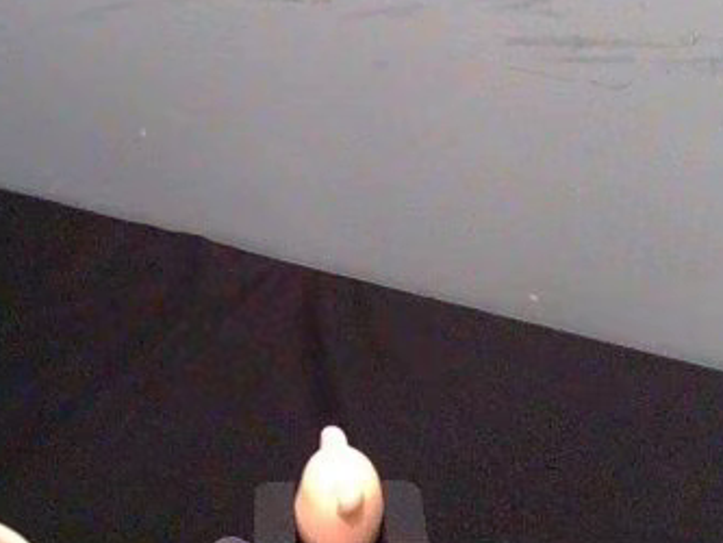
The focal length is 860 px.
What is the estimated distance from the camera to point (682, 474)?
37.9 centimetres

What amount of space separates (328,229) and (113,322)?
0.14m

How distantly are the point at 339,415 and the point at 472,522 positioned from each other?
9.0cm

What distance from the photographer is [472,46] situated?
0.42 metres

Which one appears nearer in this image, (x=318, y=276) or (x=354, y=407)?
(x=354, y=407)

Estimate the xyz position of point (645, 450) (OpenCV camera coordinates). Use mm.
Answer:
(125, 79, 391)

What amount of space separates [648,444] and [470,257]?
0.469 feet

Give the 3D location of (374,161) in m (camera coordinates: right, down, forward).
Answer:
(0.007, -0.063, 0.490)

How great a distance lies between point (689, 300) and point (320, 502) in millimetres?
330

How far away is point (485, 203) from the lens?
0.46 metres

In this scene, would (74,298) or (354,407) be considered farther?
(74,298)

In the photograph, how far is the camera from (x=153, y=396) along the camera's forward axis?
0.46m

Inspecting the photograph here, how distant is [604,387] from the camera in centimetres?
42.8

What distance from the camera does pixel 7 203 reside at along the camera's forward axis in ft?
2.26

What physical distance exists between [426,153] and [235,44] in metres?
0.13

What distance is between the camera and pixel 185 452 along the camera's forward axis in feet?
1.37

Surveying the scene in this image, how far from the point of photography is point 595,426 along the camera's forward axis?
406mm

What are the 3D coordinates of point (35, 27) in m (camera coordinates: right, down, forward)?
(-0.234, -0.175, 0.591)

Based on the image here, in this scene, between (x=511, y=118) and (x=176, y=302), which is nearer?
(x=511, y=118)

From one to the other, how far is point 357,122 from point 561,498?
22.7 cm

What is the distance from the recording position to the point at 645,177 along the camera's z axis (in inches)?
16.05
